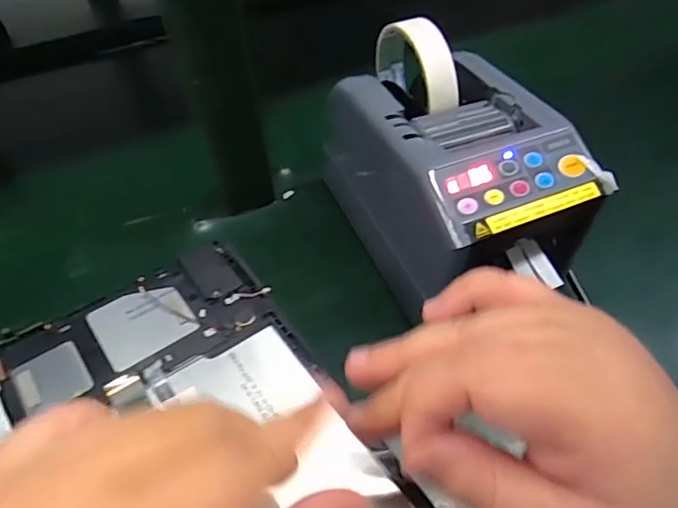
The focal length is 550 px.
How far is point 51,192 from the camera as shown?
1.762ft

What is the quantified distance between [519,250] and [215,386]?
18.4cm

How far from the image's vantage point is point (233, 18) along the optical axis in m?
0.362

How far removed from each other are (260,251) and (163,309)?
17.2 cm

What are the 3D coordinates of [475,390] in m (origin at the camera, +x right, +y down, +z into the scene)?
(0.036, 0.036, 0.141)

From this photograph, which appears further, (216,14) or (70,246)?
(70,246)

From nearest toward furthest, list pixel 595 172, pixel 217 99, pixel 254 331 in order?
1. pixel 254 331
2. pixel 595 172
3. pixel 217 99

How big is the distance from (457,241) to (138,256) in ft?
0.903

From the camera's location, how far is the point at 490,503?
0.148 metres

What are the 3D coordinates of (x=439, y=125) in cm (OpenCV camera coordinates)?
(6.3, -8.0, 34.0)

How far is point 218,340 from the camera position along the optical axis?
10.66 inches

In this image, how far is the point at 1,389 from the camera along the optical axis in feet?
0.858

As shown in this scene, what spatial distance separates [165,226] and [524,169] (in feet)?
0.984

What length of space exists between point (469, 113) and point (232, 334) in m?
0.203

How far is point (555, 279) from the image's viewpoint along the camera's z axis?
0.307 meters

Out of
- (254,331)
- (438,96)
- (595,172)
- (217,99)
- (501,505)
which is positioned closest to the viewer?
(501,505)

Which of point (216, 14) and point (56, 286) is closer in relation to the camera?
point (216, 14)

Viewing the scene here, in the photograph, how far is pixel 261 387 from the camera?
0.254 meters

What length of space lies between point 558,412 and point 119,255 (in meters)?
0.399

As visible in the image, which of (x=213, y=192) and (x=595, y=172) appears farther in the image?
(x=213, y=192)

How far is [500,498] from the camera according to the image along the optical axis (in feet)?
0.486

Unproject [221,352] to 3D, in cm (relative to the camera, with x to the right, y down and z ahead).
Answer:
(-5.4, 4.7, 26.8)

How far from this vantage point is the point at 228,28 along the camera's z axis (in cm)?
36.6
